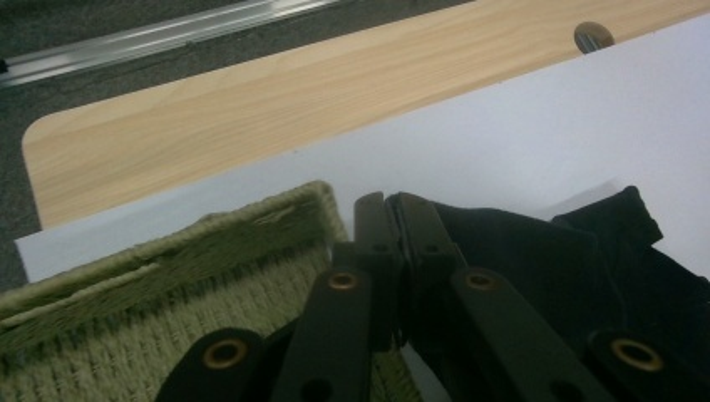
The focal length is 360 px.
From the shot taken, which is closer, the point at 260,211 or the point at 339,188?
the point at 260,211

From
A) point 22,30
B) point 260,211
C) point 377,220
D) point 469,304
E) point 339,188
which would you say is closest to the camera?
point 469,304

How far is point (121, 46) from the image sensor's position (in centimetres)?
101.1

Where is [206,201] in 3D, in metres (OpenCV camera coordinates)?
(-0.112, 0.001, 0.273)

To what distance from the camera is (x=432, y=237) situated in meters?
0.09

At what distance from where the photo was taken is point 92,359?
0.23 metres

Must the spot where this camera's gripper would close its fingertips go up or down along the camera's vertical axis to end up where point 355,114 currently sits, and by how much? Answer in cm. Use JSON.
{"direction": "up", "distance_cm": 8.6}

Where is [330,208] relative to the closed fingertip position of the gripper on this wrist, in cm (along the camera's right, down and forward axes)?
(-2.1, -0.4, 5.1)

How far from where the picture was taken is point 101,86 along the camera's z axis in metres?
1.00

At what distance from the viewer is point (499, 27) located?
0.38 m

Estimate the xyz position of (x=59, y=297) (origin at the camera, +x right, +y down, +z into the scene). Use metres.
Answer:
(-0.124, 0.040, 0.150)

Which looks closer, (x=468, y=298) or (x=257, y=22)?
(x=468, y=298)

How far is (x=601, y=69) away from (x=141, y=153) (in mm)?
435

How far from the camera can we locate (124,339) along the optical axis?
0.779 feet

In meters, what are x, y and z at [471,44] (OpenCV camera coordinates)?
(0.118, -0.160, 0.369)

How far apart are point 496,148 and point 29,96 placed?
1210 millimetres

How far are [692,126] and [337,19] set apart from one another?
3.350 ft

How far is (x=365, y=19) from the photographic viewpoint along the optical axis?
45.78 inches

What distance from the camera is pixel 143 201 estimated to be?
0.27 m

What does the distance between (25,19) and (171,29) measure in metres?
0.38

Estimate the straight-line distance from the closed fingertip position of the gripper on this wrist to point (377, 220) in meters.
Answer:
0.02

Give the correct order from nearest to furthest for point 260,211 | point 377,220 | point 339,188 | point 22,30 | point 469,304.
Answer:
point 469,304 → point 377,220 → point 260,211 → point 339,188 → point 22,30

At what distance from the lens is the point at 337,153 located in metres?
0.30

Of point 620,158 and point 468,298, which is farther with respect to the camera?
point 620,158

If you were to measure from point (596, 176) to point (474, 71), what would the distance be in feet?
0.49

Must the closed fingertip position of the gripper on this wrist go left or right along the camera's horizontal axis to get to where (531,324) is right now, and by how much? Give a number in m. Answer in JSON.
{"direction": "right", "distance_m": 0.020}

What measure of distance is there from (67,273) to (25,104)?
1.15 metres
